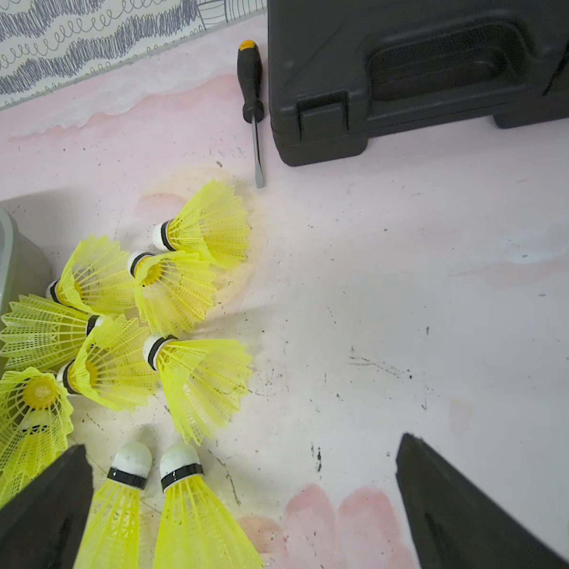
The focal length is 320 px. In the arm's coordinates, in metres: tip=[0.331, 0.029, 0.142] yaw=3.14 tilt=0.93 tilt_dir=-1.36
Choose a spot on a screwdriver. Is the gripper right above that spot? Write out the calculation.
Screwdriver: at (247, 58)
Where the gripper would land: (295, 449)
Offset right in the picture ≈ -0.022 m
Offset up in the picture ≈ 0.319 m
Picture right, in the arm's axes = (cos(yaw), sin(yaw)) = (cos(3.14), sin(3.14)) = (-1.000, 0.002)
Picture up, in the arm's axes = (-sin(yaw), cos(yaw)) = (-0.002, -1.000)
Move = offset right * picture right + offset up * picture up = -0.022 * (-1.000, 0.002) + 0.319 * (-0.002, -1.000) = (0.021, -0.319) m
New position = tip + move = (0.331, 0.029) + (0.021, -0.319) = (0.352, -0.290) m
Distance to move = sqrt(0.021^2 + (-0.319)^2) = 0.320 m
Lined up (within 0.02 m)? 0.320 >= 0.02, so no
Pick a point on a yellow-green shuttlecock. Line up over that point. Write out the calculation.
Yellow-green shuttlecock: at (209, 228)
Where the gripper would land: (295, 449)
Offset right in the picture ≈ -0.047 m
Offset up in the picture ≈ 0.133 m
Picture right, in the arm's axes = (cos(yaw), sin(yaw)) = (cos(3.14), sin(3.14)) = (-1.000, 0.002)
Picture up, in the arm's axes = (-sin(yaw), cos(yaw)) = (-0.002, -1.000)
Move = offset right * picture right + offset up * picture up = -0.047 * (-1.000, 0.002) + 0.133 * (-0.002, -1.000) = (0.047, -0.133) m
New position = tip + move = (0.331, 0.029) + (0.047, -0.133) = (0.378, -0.104) m
Distance to move = sqrt(0.047^2 + (-0.133)^2) = 0.141 m
Lined up before the move (within 0.02 m)? 0.141 >= 0.02, so no
